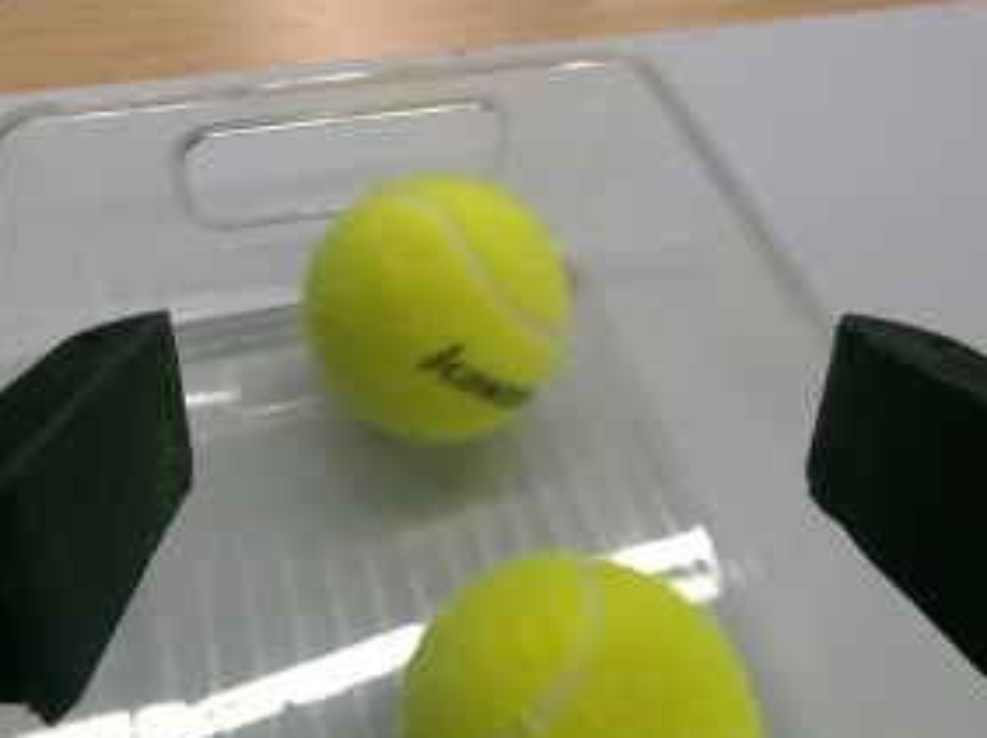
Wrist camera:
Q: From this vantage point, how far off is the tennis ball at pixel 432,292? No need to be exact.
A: 17 cm
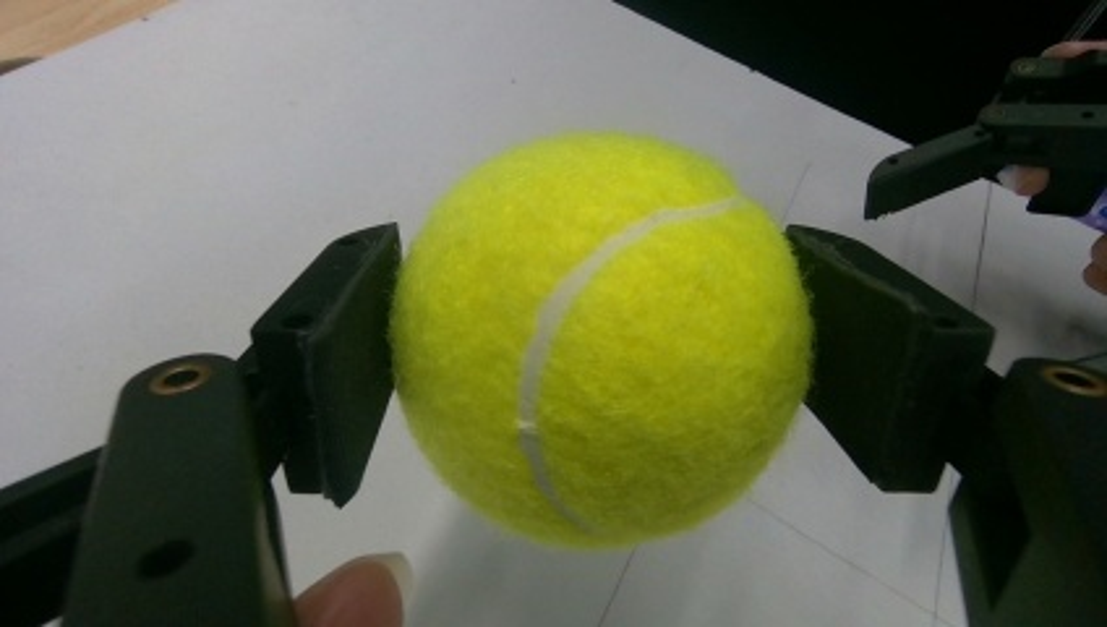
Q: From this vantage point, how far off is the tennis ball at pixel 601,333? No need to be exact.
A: 8 cm
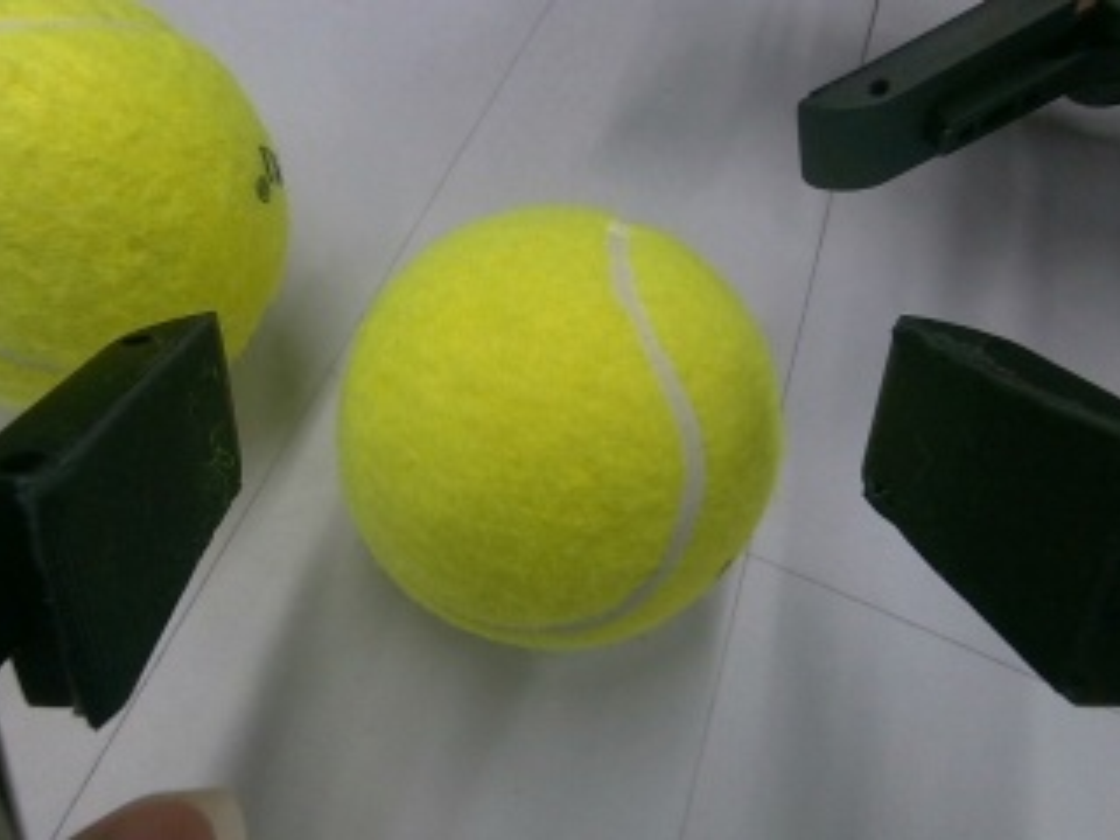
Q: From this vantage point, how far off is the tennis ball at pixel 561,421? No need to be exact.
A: 9 cm
